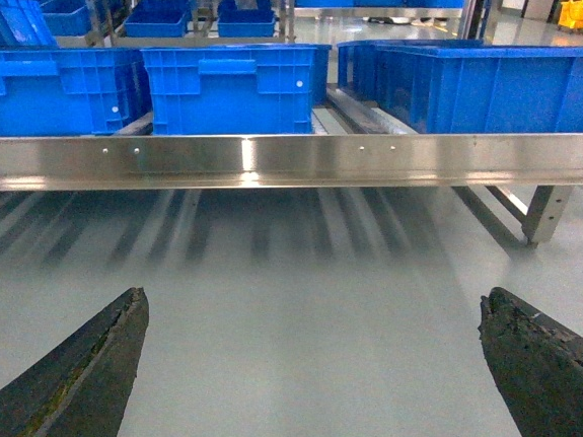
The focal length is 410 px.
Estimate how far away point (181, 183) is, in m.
0.770
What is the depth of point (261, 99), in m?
0.764
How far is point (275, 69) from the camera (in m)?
0.740
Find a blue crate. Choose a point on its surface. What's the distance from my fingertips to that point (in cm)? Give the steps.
Where the fingertips would meet: at (307, 303), depth ≈ 10.1 cm
Blue crate: at (229, 88), depth ≈ 75.5 cm
Ahead = object depth - fingertip depth = 75.5 - 10.1 = 65.4 cm
Right of the fingertips ≈ -8.7 cm
Down from the fingertips ≈ -25.1 cm
Straight-line distance = sqrt(ahead^2 + right^2 + down^2) = sqrt(65.4^2 + (-8.7)^2 + (-25.1)^2) = 70.6 cm
